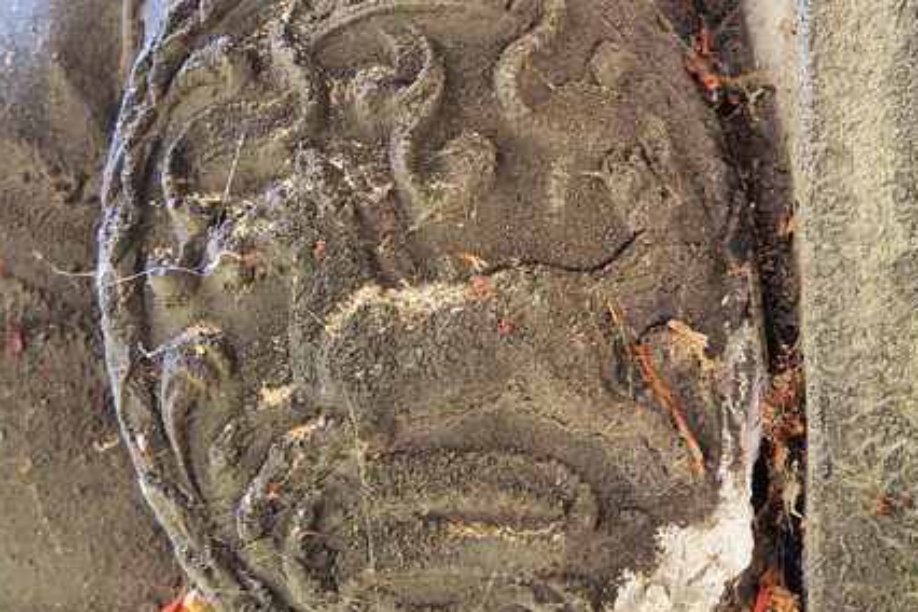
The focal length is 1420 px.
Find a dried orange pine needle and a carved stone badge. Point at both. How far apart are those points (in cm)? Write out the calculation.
Dried orange pine needle: at (671, 406), depth ≈ 32.1 cm
Carved stone badge: at (432, 311), depth ≈ 31.7 cm
Gap in the image plane ≈ 5.8 cm
Depth gap = 32.1 - 31.7 = 0.4 cm
Total distance = sqrt(gap in the image plane^2 + depth gap^2) = sqrt(5.8^2 + 0.4^2) = 5.8 cm
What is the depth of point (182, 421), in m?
0.33
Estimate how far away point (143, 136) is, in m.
0.34
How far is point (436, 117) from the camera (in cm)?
32.6
